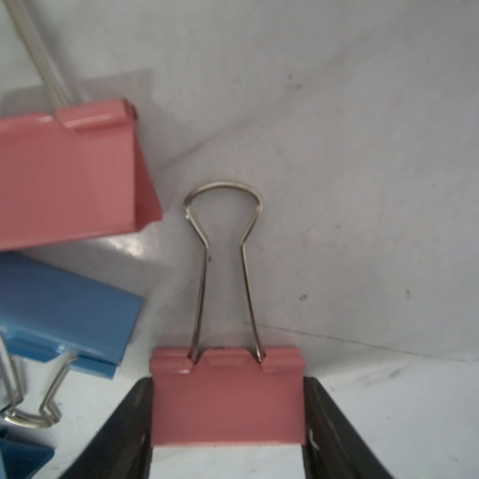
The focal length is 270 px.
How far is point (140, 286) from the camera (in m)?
0.080
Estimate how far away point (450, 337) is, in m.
0.090
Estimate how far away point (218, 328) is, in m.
0.087
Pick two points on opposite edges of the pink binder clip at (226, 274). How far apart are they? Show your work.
Physical size ≈ 7.4 cm
Edge pixels: (225, 181), (228, 444)
Size in pixels = √((228 − 225)² + (444 − 181)²) = 263 px
